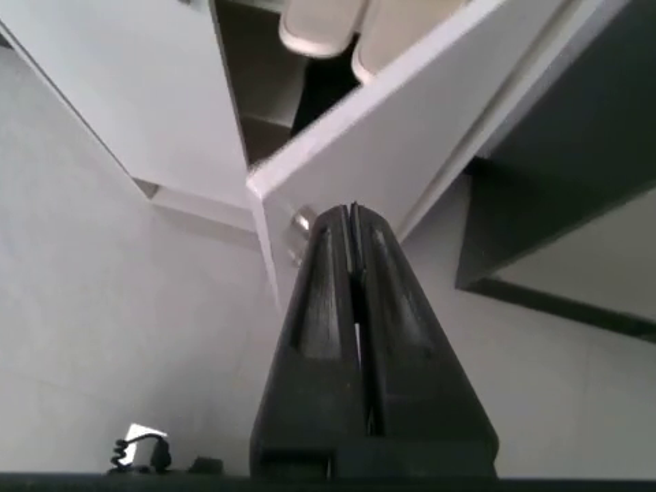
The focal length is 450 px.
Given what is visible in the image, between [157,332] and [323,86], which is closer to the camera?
[323,86]

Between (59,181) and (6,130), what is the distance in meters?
0.20

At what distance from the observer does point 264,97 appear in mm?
723

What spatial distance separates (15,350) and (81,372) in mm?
159

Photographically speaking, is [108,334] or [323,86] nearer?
[323,86]

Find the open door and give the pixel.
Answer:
(429, 123)

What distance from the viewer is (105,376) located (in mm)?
1007

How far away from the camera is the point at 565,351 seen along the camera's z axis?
3.549 ft

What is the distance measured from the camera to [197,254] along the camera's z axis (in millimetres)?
1075

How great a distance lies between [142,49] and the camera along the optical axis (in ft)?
1.66

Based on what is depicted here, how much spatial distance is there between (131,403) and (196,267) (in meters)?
0.34

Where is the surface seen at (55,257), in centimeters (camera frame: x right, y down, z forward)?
(-64.3, 2.7, 103.4)

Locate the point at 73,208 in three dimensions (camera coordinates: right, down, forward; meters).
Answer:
(-0.611, -0.091, 1.052)

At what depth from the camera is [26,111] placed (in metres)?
1.09

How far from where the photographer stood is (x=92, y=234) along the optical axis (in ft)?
3.44

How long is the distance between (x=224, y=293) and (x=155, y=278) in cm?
16.7

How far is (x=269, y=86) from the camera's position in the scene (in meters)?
0.73
